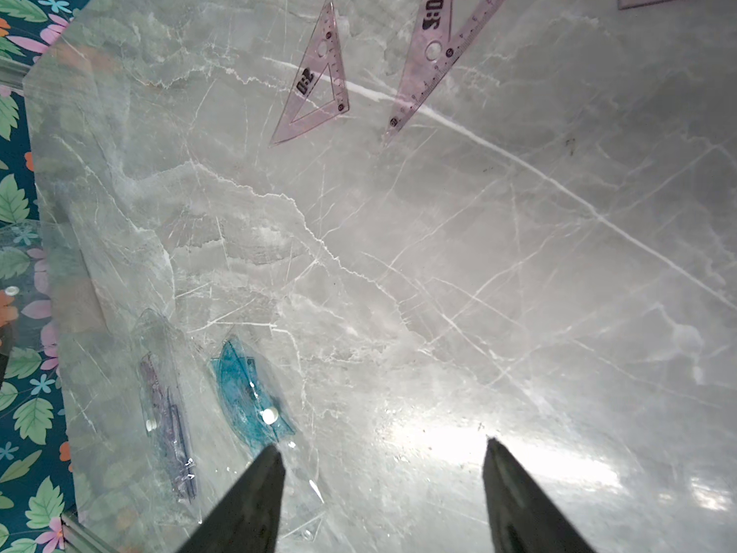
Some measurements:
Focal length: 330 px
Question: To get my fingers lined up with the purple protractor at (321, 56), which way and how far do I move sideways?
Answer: 42 mm left.

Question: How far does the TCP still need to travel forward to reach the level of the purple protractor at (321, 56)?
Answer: Roughly 225 mm.

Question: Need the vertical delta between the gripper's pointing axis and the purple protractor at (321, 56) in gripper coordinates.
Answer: 113 mm up.

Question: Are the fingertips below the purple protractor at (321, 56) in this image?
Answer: Yes.

